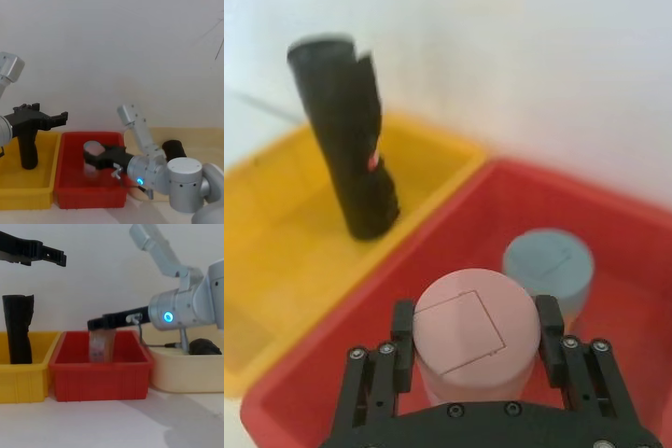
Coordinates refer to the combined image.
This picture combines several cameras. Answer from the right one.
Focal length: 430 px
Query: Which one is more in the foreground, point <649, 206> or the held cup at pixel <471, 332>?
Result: held cup at pixel <471, 332>
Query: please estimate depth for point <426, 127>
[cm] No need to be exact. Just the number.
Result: 37
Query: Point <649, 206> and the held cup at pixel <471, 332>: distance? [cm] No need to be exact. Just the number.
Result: 18
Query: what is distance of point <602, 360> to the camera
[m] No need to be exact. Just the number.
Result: 0.14
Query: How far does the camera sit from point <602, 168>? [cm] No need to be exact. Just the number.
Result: 31
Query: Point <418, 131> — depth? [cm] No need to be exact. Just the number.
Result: 37
